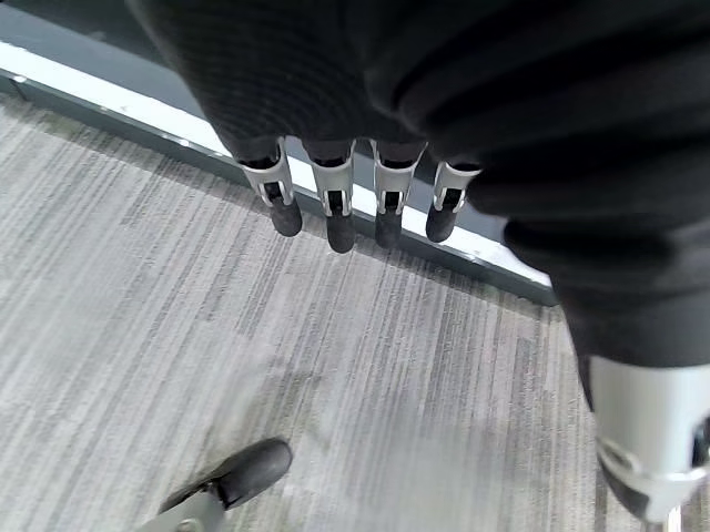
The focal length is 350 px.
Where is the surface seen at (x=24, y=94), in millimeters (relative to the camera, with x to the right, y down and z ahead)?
(-506, -287, 513)

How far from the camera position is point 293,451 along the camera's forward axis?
51.3cm

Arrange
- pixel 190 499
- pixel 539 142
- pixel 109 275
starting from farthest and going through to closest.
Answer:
pixel 109 275, pixel 190 499, pixel 539 142

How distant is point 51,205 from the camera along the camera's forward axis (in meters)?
0.528

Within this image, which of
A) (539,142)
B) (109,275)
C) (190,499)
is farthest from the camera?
(109,275)

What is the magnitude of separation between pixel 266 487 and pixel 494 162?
1.773 feet

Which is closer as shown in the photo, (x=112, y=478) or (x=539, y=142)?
(x=539, y=142)

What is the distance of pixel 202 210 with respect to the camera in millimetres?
582

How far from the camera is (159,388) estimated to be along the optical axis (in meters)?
0.498

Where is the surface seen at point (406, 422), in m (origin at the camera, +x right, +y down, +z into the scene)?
(0.070, 0.219, 0.554)

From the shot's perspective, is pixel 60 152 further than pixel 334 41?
Yes

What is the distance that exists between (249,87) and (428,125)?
1.47 inches

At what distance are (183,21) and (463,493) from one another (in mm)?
633

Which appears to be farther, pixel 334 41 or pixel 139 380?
pixel 139 380

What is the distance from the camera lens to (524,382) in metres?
0.618

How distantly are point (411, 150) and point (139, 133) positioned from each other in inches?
22.84

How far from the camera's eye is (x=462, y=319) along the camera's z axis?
24.83 inches

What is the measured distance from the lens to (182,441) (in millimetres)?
489

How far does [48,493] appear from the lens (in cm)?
43.5

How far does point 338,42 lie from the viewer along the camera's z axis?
2.40 inches

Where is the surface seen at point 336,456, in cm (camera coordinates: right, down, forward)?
(-3.9, 25.6, 52.2)

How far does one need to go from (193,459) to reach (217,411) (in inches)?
2.65

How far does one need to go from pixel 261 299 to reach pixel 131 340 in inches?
7.43
